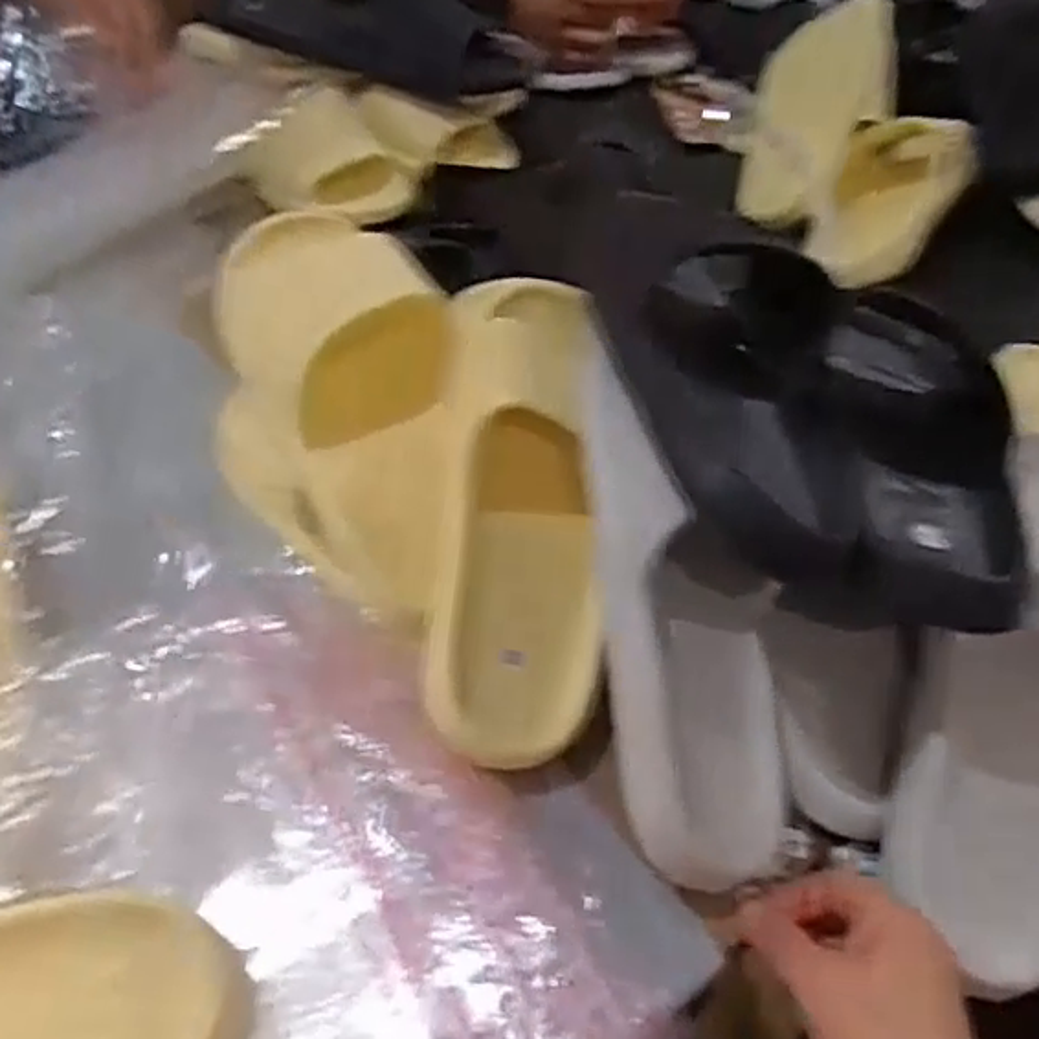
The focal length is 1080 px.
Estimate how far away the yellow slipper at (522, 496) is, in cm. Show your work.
Edges: (512, 279), (509, 771)
Actual span across the line of sight: about 22.4 cm
Span in pixels = sqrt((512 - 509)^2 + (771 - 279)^2) = 492 px
Distance = focal length * actual span / span in pixels = 1080 * 22.4 / 492 = 49.2 cm
